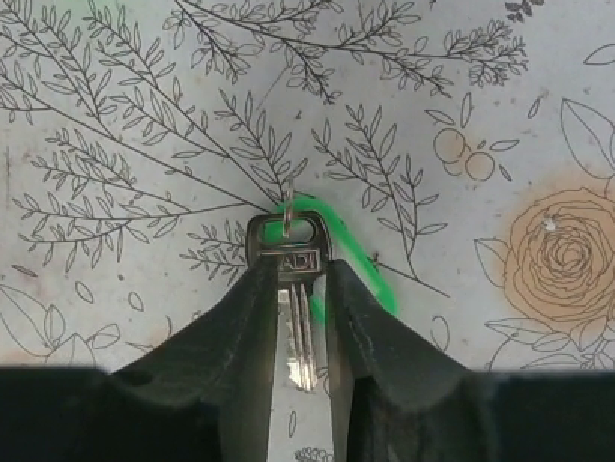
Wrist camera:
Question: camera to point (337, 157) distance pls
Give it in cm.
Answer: 16.4

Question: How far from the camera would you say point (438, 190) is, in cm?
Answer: 16.5

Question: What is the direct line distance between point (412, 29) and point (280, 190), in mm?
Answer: 57

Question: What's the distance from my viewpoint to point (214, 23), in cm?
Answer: 15.9

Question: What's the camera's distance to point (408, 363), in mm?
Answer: 85

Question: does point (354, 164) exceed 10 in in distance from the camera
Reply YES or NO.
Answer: NO.

